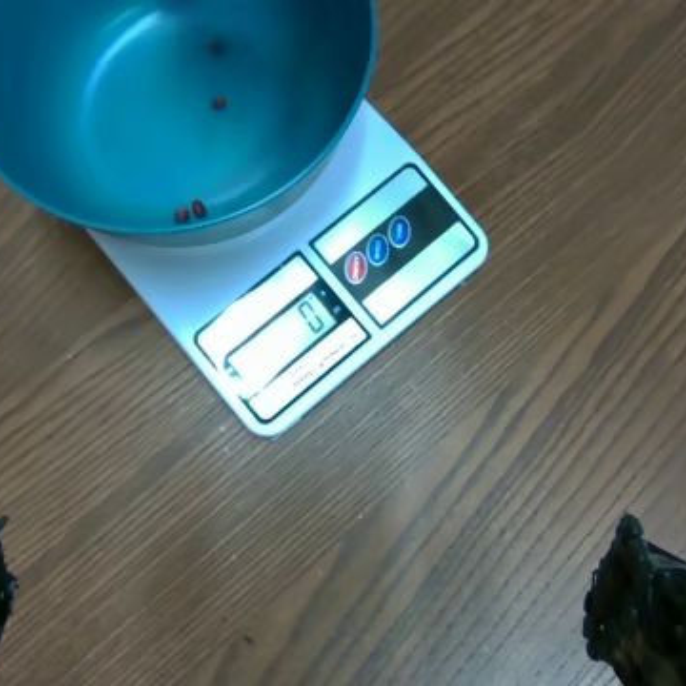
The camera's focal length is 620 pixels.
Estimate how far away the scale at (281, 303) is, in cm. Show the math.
Real size ≈ 15.1 cm
Edges: (177, 340), (410, 149)
Apparent size = sqrt((410 - 177)^2 + (340 - 149)^2) = 301 px
Distance = focal length * real size / apparent size = 620 * 15.1 / 301 = 31.1 cm
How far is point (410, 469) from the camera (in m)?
0.303
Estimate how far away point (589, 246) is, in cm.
32.4
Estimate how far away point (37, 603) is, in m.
0.293
